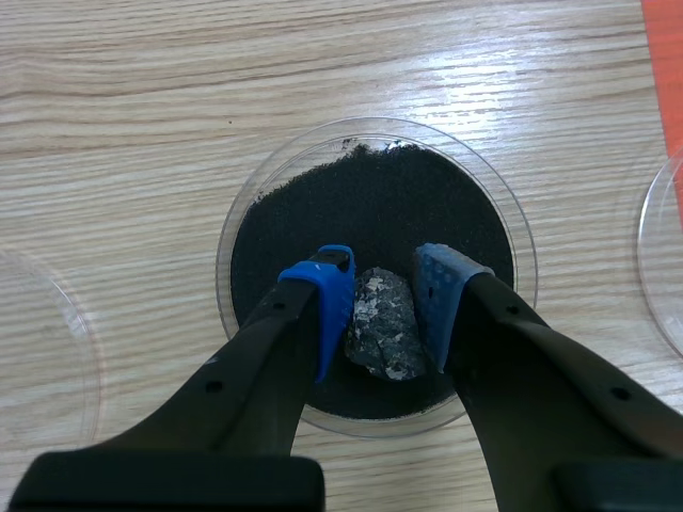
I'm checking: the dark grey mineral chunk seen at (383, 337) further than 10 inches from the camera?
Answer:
No.
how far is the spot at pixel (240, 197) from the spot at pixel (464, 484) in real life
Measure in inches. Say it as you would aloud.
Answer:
Four inches.
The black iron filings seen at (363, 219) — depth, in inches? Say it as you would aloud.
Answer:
Five inches.
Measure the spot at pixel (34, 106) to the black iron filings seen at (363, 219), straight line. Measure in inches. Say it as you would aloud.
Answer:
Four inches.
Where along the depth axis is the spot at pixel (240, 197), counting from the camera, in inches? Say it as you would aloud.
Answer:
Five inches.
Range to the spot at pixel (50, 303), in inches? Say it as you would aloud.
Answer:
Five inches.
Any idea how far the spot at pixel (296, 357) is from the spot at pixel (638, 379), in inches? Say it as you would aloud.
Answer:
Four inches.
